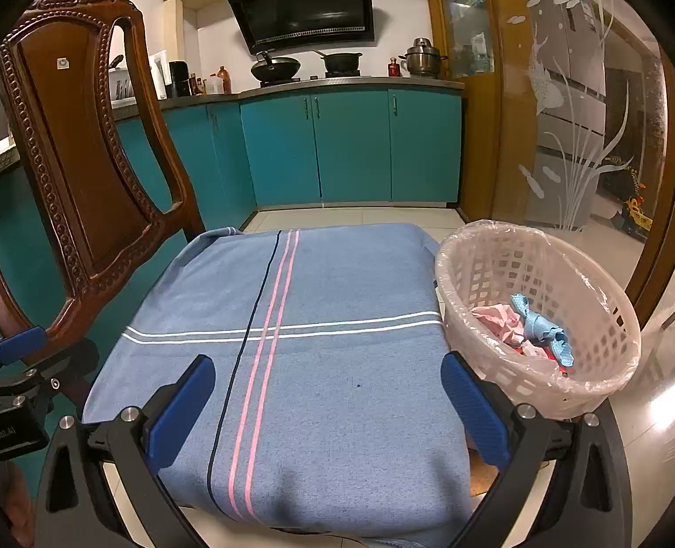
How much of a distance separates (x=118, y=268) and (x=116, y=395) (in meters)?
0.168

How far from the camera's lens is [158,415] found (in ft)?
0.204

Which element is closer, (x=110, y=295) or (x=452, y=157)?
(x=110, y=295)

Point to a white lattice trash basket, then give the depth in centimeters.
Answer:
(479,279), 37.0 centimeters

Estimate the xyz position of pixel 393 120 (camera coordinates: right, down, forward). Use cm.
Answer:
(31.1, -83.5, 128.7)

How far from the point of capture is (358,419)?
195 millimetres

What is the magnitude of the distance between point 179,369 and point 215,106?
129.8cm

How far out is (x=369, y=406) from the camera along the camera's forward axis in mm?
204

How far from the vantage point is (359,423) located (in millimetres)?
192

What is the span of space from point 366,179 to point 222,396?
4.844 feet

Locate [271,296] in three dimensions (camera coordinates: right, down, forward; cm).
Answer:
(-8.3, 2.8, 33.5)

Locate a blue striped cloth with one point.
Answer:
[334, 301]

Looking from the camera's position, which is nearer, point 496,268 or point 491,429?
point 491,429

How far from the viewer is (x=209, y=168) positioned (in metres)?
1.092

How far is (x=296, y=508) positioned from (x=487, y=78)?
147.0 cm

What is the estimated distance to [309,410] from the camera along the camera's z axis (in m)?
0.205

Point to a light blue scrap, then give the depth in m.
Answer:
(541, 327), 0.300 m

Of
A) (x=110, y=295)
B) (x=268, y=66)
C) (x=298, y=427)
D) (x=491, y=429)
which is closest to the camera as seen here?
(x=491, y=429)

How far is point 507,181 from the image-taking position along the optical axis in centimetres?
90.9

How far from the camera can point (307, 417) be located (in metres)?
0.199
